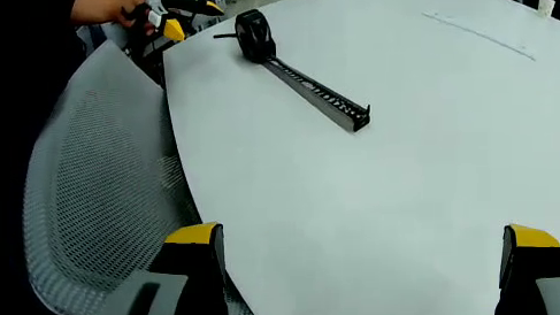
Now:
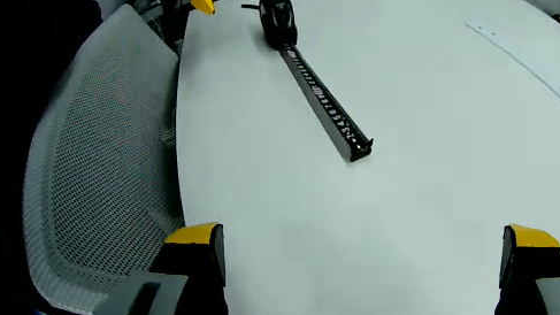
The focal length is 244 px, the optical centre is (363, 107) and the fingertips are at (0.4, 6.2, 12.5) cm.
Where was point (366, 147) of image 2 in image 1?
[364, 115]
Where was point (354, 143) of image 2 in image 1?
[353, 114]
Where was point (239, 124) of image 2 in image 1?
[239, 126]
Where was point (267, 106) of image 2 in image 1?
[262, 106]
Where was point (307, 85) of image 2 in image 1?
[296, 83]
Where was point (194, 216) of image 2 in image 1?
[210, 216]
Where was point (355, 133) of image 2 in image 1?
[352, 107]
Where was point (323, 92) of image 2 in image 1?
[313, 84]
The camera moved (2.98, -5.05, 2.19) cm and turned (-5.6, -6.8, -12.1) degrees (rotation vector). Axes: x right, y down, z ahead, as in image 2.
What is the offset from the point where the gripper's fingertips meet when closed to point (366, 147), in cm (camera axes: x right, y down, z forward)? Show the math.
Same point in image 1: (364, 115)
Lens distortion: small
Without the rotation = (364, 115) rotated by (5.6, 6.8, 12.1) degrees = (394, 94)
Disparity in y = 94 - 147 = -53 px
Pixels from centre = 94 - 107 = -13 px
Depth = (focal length × move down - pixels from centre × move ahead) / disparity = (244 × (-5.05) - (-13) × 2.19) / (-53) = (-1232.2 - (-28.47)) / (-53) = -1203.73 / (-53) = 22.7 cm
Right of the camera = (x - centre x) × depth / focal length = (366 - 363) × 22.7 / 244 = 0.3 cm
Down from the camera = (y - centre y) × depth / focal length = (147 - 107) × 22.7 / 244 = 3.7 cm
From the fingertips = (right, down, depth) - fingertips = (0.3, 3.7, 22.7) - (0.4, 6.2, 12.5) = (-0.1, -2.5, 10.2) cm
Between the fingers? no
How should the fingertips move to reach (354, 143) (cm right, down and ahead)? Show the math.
Same point in image 1: (353, 114)
Lens distortion: small
Without the rotation = (353, 114) rotated by (5.6, 6.8, 12.1) degrees = (383, 91)
Disparity in y = 91 - 143 = -52 px
Pixels from centre = 91 - 107 = -16 px
Depth = (focal length × move down - pixels from centre × move ahead) / disparity = (244 × (-5.05) - (-16) × 2.19) / (-52) = (-1232.2 - (-35.04)) / (-52) = -1197.16 / (-52) = 23.0 cm
Right of the camera = (x - centre x) × depth / focal length = (354 - 363) × 23.0 / 244 = -0.8 cm
Down from the camera = (y - centre y) × depth / focal length = (143 - 107) × 23.0 / 244 = 3.4 cm
From the fingertips = (right, down, depth) - fingertips = (-0.8, 3.4, 23.0) - (0.4, 6.2, 12.5) = (-1.2, -2.8, 10.5) cm
Between the fingers? no
